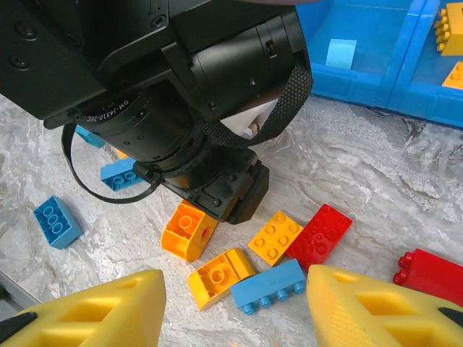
### In pixel coordinates where y counts downward from the top row, which of the orange curved brick at pixel [188, 230] or the blue four-stud brick at pixel [269, 286] has the larger y value?
the blue four-stud brick

### If something were placed exactly halfway between the blue four-stud brick at pixel [269, 286] and the orange curved brick at pixel [188, 230], would it appear to the right of the blue four-stud brick at pixel [269, 286]?
no

